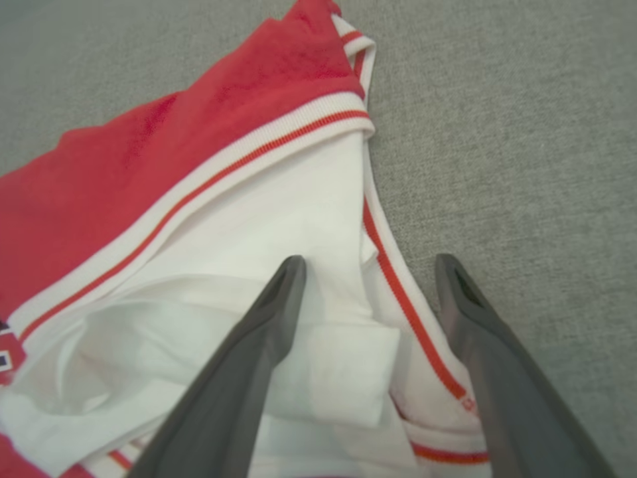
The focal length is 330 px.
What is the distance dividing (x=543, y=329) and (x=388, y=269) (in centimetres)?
4.7

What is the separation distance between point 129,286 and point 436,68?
13.7 centimetres

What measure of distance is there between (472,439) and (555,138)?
0.094 m

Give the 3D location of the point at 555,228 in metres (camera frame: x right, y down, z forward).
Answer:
(0.070, -0.003, 0.090)

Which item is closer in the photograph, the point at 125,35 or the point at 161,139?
the point at 161,139

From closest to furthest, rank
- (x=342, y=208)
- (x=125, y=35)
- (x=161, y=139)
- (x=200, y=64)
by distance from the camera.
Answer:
(x=342, y=208) < (x=161, y=139) < (x=200, y=64) < (x=125, y=35)

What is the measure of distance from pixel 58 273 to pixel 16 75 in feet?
0.604

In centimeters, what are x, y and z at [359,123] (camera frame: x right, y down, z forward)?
(1.4, -3.9, 11.0)

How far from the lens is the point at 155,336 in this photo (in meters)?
0.111

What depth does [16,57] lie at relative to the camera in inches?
9.65

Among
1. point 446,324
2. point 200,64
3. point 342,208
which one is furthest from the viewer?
point 200,64

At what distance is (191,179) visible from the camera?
122 mm

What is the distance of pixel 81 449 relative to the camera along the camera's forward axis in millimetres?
109

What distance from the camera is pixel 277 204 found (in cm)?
11.4

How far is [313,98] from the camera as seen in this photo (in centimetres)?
11.4

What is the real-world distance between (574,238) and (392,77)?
85 mm

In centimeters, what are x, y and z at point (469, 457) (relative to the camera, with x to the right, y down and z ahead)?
(4.1, 5.9, 8.4)

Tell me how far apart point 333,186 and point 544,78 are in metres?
0.082

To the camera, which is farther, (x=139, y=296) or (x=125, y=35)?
(x=125, y=35)

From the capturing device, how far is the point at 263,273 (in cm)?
11.0

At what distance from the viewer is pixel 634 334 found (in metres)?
0.077

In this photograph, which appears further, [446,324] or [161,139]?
[161,139]

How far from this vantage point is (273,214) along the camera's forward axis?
114 millimetres
